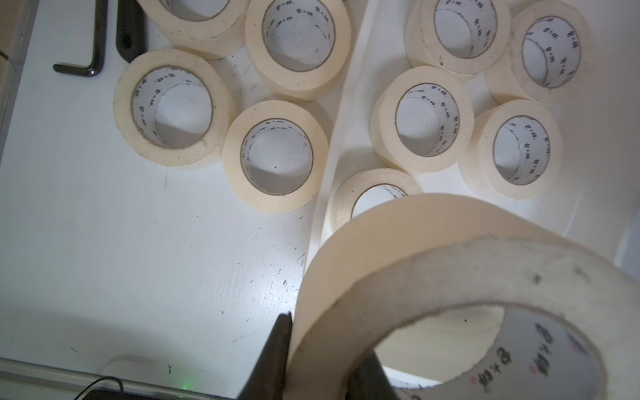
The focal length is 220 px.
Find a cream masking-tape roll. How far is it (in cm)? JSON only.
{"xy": [174, 106], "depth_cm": 26.8}
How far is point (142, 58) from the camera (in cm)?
23.1
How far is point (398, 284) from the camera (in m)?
0.055
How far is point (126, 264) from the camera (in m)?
0.268
